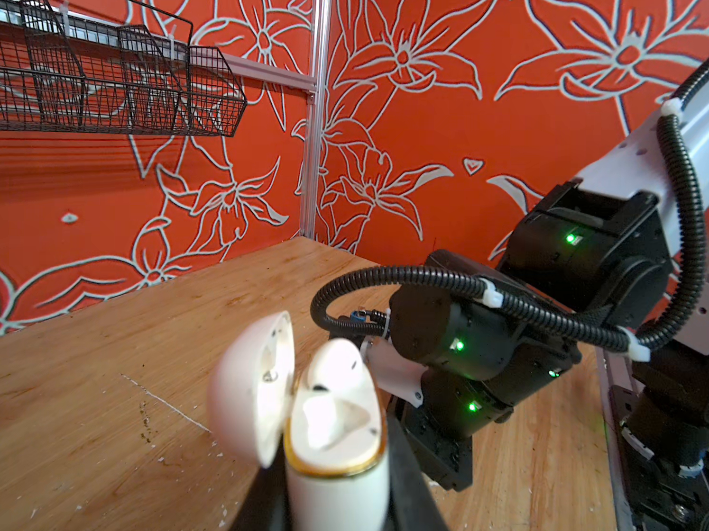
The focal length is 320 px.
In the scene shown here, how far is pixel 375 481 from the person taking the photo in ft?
0.207

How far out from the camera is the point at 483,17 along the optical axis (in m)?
0.637

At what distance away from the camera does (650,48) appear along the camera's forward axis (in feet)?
1.760

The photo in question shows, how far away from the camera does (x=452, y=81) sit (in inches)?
27.32

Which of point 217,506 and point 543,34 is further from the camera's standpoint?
point 543,34

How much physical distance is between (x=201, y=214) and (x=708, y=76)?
0.729 meters

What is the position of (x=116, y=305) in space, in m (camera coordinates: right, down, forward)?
(-0.404, 0.063, 0.519)

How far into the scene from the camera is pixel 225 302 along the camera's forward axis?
0.571 metres

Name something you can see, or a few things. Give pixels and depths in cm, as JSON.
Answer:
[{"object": "lid", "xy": [253, 387], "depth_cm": 7.0}, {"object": "cream case", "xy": [336, 451], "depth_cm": 6.4}]

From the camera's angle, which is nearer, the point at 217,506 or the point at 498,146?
the point at 217,506

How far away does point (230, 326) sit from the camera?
0.513m

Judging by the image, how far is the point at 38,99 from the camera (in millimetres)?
395

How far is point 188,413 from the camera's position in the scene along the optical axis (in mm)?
359

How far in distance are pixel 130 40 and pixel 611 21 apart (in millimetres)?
784

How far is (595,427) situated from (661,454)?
5.8 centimetres

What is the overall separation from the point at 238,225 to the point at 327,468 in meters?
0.776

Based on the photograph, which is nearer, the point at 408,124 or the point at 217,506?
the point at 217,506

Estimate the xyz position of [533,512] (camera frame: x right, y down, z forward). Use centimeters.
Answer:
(16.7, 21.7, 32.0)
